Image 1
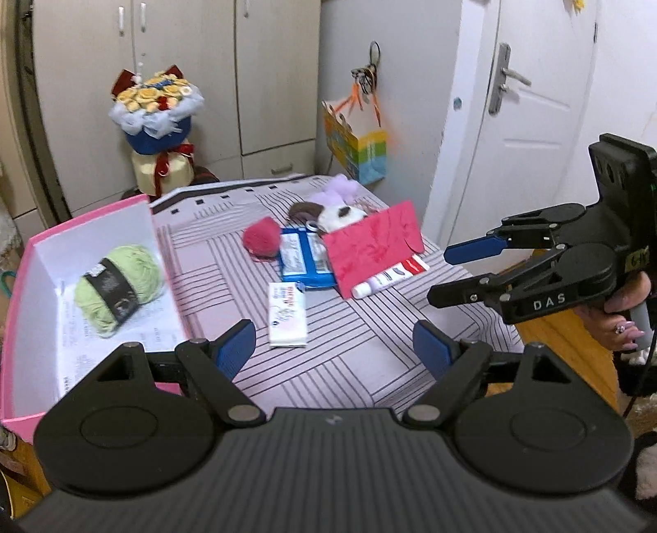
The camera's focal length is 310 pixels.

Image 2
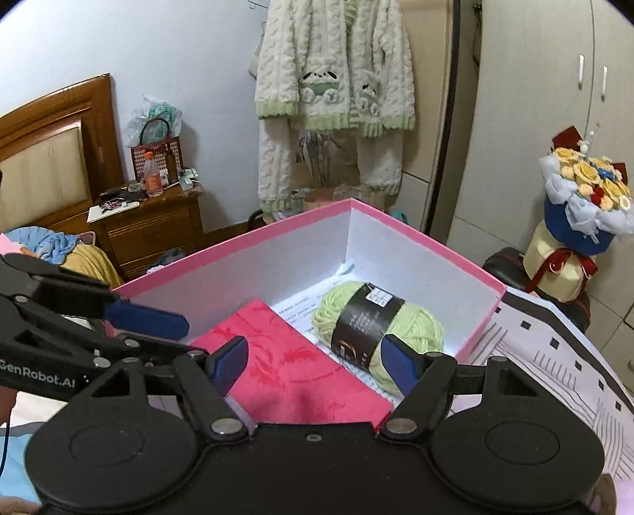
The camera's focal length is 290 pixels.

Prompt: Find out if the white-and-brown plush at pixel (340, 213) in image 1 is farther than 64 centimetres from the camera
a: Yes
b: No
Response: b

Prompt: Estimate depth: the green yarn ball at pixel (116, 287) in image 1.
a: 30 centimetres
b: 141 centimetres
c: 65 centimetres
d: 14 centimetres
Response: a

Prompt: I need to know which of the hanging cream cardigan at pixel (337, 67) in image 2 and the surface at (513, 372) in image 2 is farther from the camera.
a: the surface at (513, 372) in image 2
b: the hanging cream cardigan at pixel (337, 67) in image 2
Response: b

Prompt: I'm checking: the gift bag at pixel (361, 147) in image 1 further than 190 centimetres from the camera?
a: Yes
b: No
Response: b

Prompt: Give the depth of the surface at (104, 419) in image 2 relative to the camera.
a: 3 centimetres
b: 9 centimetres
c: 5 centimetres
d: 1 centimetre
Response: c

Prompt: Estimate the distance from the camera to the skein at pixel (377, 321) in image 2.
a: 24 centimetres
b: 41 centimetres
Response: a

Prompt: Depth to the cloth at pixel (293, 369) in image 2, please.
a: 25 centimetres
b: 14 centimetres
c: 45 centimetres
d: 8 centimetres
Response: a

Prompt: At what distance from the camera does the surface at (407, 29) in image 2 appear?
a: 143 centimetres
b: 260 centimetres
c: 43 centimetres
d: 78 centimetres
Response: d

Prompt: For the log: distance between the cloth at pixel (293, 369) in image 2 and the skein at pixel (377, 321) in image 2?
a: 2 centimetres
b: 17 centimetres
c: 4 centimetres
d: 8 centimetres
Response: d

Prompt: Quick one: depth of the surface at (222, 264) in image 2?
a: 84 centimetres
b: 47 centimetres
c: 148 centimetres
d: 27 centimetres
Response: d

